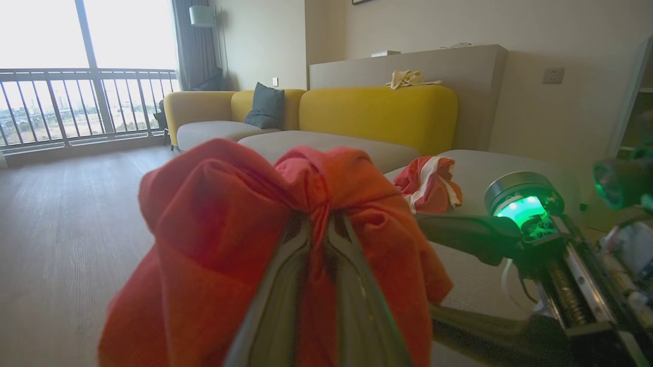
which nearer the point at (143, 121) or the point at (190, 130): the point at (190, 130)
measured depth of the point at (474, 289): 0.37 m
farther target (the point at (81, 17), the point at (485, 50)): the point at (81, 17)
